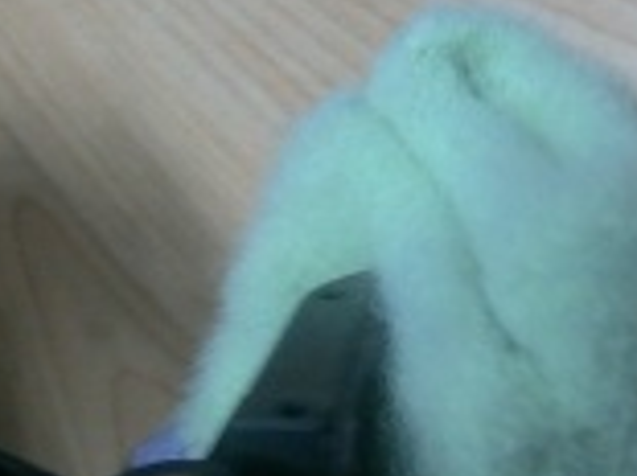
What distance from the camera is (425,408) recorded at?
0.250 feet

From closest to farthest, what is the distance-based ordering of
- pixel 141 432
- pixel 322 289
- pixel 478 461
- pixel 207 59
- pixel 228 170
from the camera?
pixel 478 461
pixel 322 289
pixel 141 432
pixel 228 170
pixel 207 59

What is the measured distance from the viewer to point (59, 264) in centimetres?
18.8

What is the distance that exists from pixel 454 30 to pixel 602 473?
53mm

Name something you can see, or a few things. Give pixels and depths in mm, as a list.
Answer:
- fluffy green glove (548, 432): 72 mm

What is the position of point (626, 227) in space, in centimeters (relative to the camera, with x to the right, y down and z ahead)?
(2.8, -0.1, 7.7)

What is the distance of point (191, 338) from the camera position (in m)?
0.16

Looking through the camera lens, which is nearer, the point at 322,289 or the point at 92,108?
the point at 322,289

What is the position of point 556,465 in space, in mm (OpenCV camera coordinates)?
(20, 19, 71)

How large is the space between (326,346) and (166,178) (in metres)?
0.11

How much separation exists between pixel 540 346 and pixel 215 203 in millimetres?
106

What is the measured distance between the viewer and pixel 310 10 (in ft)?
0.61

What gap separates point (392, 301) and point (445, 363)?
0.01 metres

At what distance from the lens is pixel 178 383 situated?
0.16 m

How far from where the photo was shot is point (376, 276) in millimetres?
90

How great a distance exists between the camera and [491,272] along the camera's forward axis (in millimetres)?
80

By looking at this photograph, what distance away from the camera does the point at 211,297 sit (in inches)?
6.35

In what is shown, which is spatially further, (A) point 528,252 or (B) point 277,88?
(B) point 277,88
